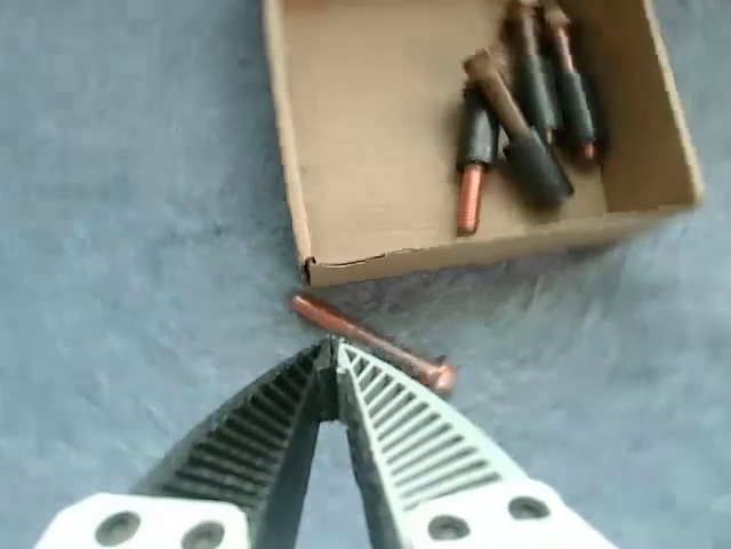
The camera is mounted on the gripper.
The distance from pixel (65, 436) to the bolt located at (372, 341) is one hundred thirty-four millimetres.
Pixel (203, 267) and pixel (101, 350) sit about fifty-five millimetres from each other.
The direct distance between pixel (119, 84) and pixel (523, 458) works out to two hundred fifty-one millimetres.
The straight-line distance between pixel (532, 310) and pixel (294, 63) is one hundred sixty-two millimetres.
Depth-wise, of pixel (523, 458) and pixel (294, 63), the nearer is pixel (523, 458).
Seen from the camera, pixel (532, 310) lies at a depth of two hundred thirty millimetres.
